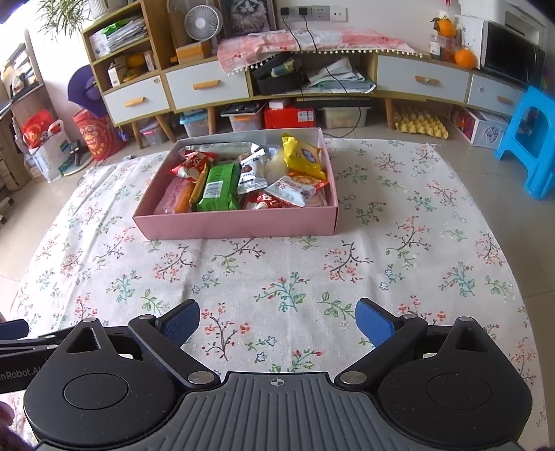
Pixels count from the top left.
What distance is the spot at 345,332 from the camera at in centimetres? 22
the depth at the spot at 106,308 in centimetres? 26
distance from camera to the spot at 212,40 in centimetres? 95
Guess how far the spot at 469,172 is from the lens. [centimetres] 87
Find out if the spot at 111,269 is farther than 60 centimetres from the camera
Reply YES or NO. NO
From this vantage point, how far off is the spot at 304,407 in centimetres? 5
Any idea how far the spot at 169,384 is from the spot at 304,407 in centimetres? 3
